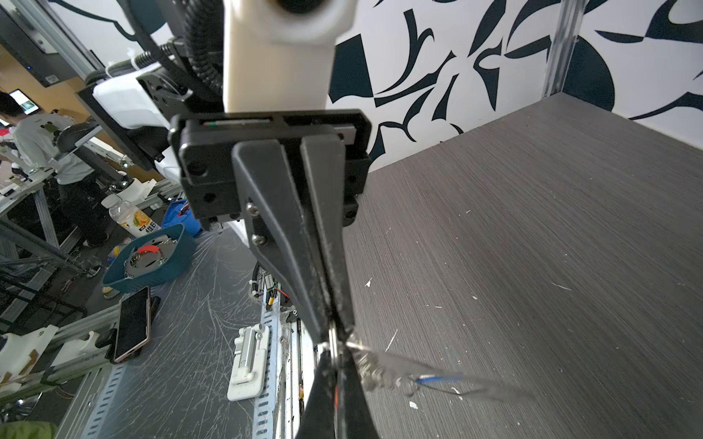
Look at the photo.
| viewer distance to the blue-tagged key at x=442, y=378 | 338 mm |
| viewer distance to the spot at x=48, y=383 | 577 mm |
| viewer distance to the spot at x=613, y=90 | 554 mm |
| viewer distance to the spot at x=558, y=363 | 310 mm |
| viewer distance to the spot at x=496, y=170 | 544 mm |
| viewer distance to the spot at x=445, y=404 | 322 mm |
